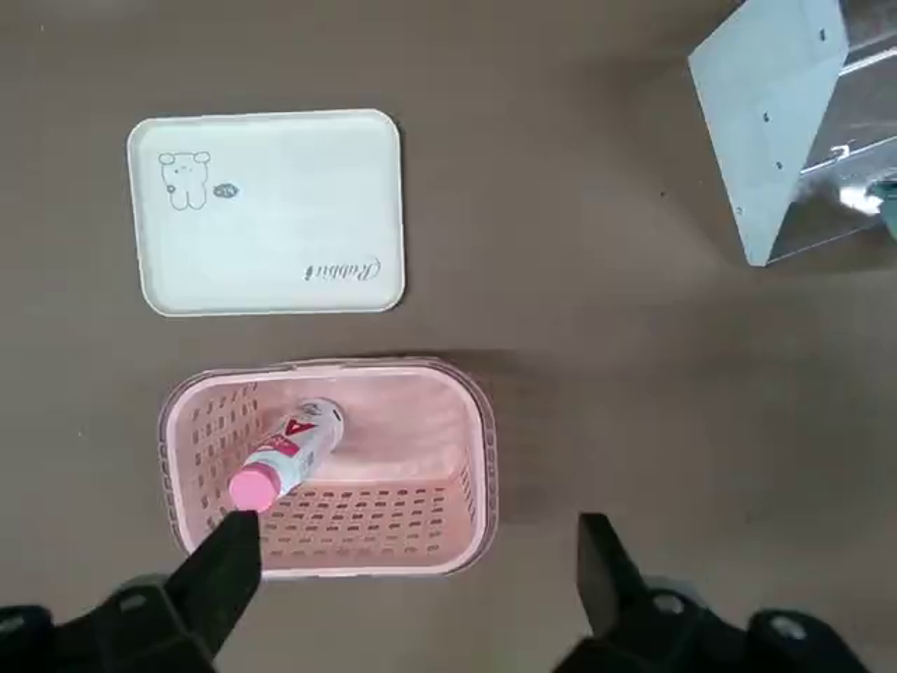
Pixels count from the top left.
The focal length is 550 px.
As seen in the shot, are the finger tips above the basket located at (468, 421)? No.
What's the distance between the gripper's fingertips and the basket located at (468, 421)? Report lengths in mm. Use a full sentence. The distance from the fingertips to the basket located at (468, 421) is 324 millimetres.
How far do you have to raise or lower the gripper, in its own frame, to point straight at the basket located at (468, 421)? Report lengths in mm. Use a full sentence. The gripper's vertical error to the basket located at (468, 421), expressed in its own frame, is 58 millimetres down.
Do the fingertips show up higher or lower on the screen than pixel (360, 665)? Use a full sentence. In the frame, the fingertips appear higher than pixel (360, 665).
